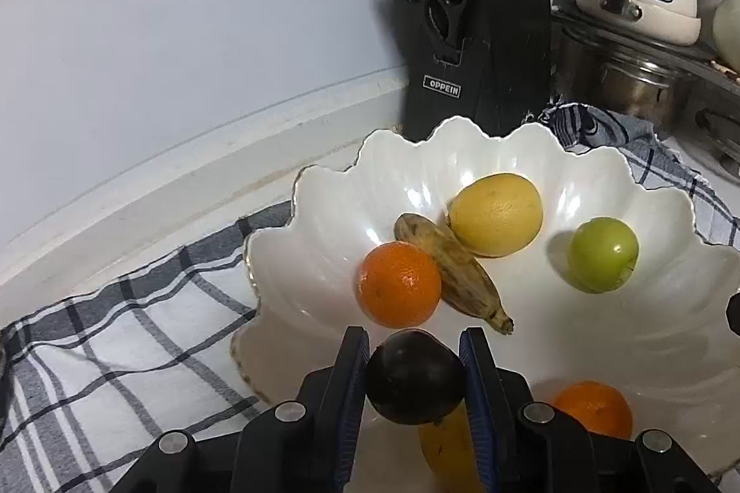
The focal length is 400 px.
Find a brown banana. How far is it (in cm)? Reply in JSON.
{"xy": [470, 290], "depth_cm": 22.3}
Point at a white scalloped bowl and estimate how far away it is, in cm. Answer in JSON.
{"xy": [660, 339], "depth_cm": 21.1}
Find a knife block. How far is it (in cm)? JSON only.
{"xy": [499, 84], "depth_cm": 33.4}
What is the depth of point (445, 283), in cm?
22.8
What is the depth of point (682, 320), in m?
0.208
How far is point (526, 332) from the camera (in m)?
0.228
